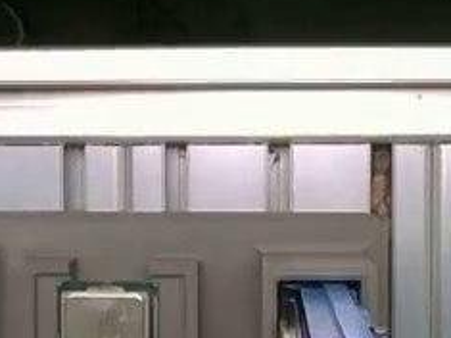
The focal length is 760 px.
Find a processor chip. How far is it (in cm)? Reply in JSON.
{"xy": [104, 317], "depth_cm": 27.4}
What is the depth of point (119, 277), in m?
0.281
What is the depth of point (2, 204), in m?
0.292
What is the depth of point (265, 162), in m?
0.292
